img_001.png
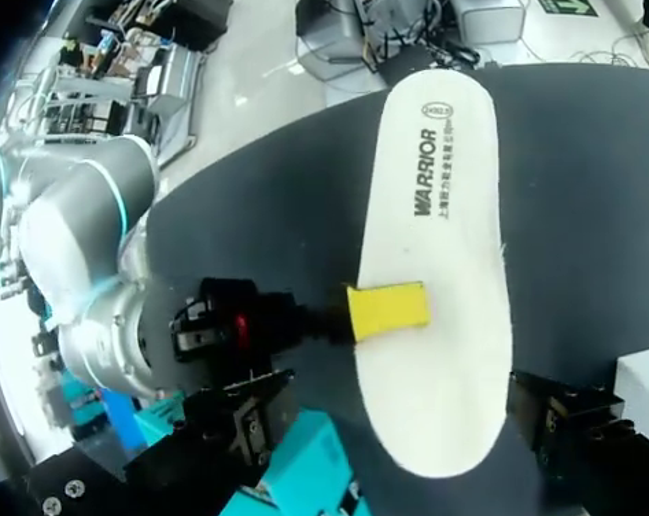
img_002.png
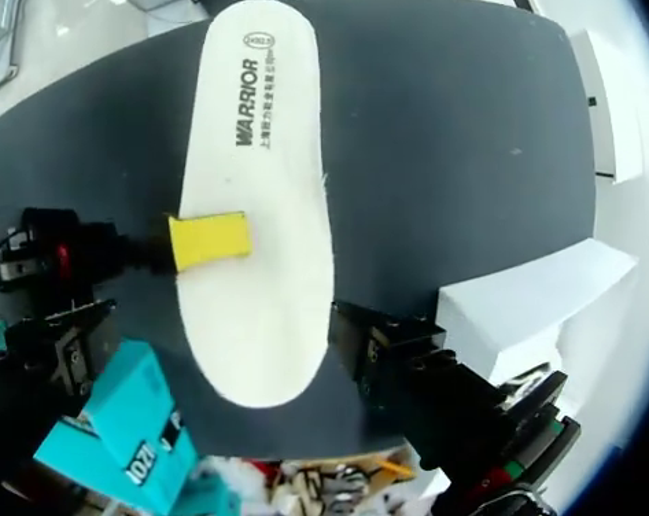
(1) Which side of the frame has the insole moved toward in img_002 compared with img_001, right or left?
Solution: left
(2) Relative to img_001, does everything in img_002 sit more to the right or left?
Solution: left
